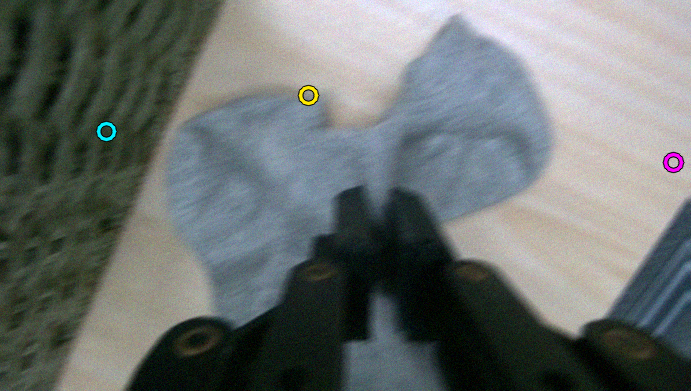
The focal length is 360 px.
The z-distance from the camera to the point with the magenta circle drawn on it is 12.9 cm.
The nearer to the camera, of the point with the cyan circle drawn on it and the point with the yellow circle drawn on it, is the point with the cyan circle drawn on it.
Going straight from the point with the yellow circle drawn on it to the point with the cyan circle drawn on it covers 6.7 cm.
